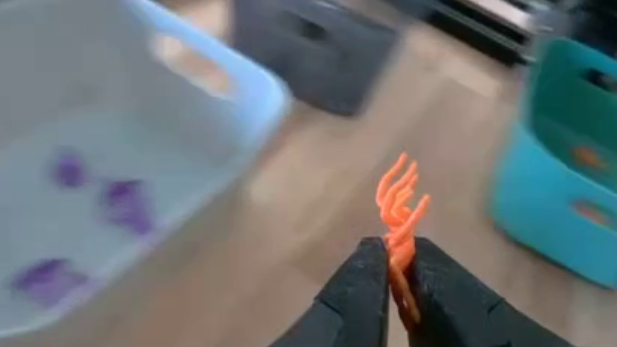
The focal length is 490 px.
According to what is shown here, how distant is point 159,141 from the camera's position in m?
0.316

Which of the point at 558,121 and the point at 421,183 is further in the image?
the point at 558,121

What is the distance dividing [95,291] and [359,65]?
0.236 metres

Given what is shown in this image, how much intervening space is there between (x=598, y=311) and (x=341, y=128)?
0.222 metres

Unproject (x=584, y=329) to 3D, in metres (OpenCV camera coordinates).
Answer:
(0.177, 0.100, 0.296)

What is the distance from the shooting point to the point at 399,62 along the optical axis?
0.475 metres

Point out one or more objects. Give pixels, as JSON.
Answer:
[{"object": "small orange trinket", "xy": [397, 219]}]

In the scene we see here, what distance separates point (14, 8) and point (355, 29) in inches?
7.61

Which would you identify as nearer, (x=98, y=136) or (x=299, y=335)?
(x=299, y=335)

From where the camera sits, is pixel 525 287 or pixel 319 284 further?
pixel 525 287

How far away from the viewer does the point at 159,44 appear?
0.964 ft

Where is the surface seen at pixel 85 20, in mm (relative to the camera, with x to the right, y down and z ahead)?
(-124, -86, 285)

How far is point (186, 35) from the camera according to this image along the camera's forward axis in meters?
0.275

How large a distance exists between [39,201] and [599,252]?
0.331m

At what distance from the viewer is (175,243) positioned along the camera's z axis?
0.740 ft

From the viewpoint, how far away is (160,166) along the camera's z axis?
30.4cm

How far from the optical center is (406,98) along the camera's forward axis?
1.421 feet

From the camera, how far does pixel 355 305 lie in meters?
0.072
